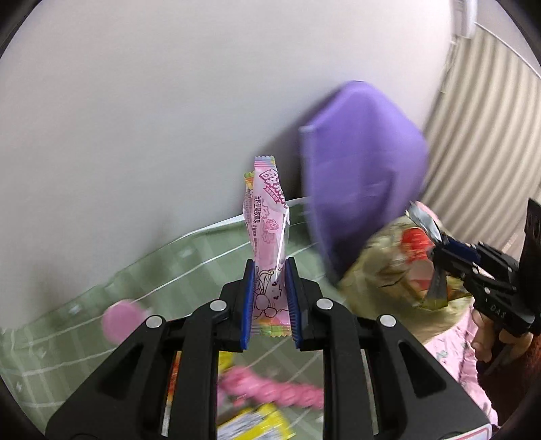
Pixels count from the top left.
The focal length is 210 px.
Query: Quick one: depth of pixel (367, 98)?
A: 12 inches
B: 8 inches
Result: A
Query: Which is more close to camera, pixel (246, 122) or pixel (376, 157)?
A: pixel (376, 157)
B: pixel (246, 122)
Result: B
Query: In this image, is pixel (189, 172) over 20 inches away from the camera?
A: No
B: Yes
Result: A
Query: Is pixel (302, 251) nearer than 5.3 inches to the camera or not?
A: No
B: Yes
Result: A
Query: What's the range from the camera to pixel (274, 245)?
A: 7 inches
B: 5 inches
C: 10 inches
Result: B
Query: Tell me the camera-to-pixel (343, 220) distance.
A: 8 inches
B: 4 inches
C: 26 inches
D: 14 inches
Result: D
